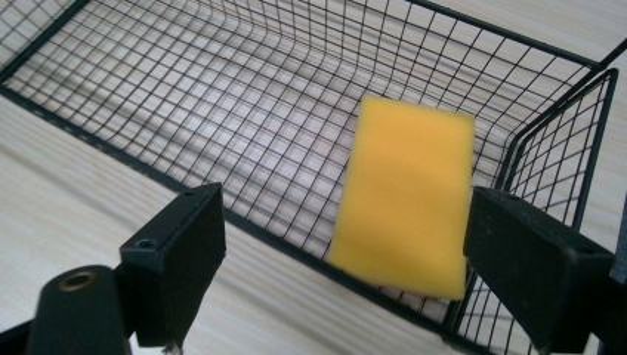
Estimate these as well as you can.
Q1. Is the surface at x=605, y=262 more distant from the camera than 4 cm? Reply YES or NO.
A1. YES.

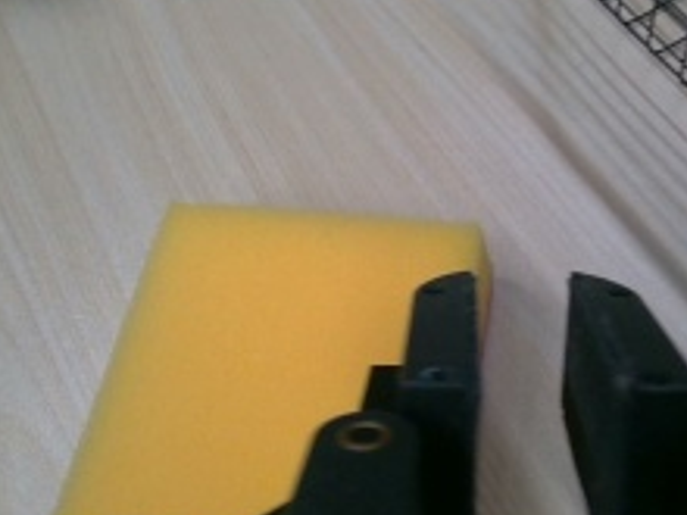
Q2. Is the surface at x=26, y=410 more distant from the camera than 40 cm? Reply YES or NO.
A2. NO.

